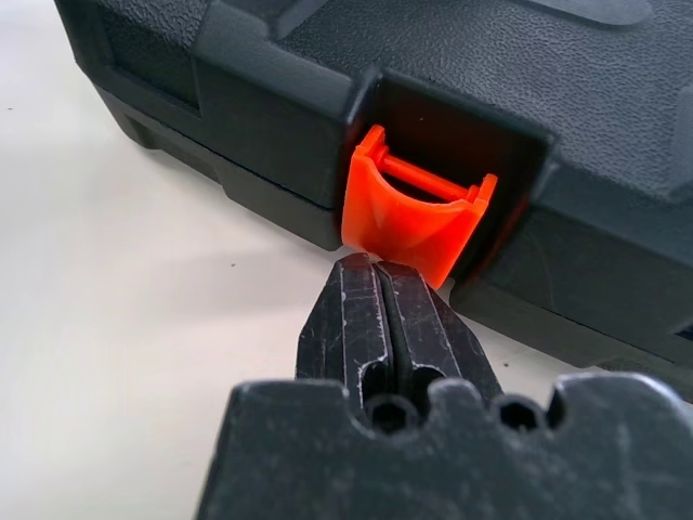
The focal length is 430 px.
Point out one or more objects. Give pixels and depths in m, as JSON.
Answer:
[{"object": "orange latch", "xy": [417, 217], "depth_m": 0.083}]

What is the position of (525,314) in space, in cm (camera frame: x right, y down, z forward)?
(4.1, 1.4, 9.9)

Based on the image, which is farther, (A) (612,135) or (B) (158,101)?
(B) (158,101)

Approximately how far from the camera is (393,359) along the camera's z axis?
0.212 ft

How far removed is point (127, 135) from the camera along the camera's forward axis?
148mm

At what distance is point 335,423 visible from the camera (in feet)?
0.145

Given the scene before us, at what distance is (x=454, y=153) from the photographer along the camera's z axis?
84 mm

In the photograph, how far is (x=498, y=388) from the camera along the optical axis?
6.0 cm

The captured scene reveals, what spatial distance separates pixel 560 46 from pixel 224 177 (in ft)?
0.288

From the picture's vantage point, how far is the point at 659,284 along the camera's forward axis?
0.240 ft

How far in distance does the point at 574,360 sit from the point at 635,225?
1.96 inches

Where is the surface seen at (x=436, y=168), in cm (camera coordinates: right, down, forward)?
(1.8, -1.8, 8.8)

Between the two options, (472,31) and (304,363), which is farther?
(472,31)

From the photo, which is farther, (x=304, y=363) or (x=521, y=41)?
(x=521, y=41)

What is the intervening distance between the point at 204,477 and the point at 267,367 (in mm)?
31

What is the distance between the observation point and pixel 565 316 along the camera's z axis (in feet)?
0.302

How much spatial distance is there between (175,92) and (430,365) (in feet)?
0.292

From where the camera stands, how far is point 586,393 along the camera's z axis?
46mm
